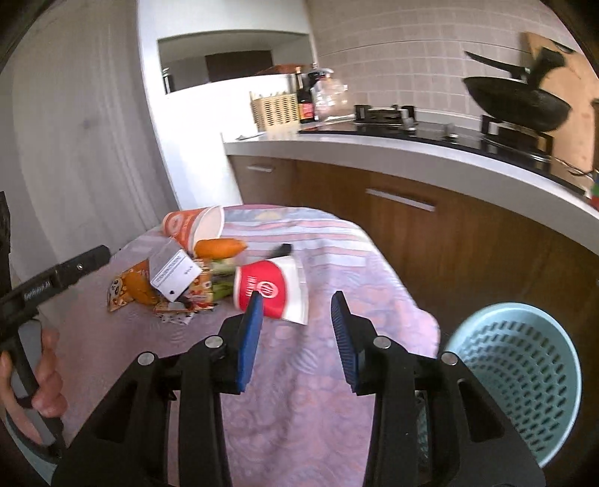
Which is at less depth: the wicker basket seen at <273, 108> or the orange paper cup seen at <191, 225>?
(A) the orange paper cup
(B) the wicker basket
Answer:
A
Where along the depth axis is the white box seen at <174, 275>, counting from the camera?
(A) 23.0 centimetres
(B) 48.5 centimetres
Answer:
A
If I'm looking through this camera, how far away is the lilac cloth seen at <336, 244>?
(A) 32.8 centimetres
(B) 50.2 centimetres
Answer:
A
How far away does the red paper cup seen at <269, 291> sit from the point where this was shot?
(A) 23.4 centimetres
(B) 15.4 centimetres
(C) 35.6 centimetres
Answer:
A
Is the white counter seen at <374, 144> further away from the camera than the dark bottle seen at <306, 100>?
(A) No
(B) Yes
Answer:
A
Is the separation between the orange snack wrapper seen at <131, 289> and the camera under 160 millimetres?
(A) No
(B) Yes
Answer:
A
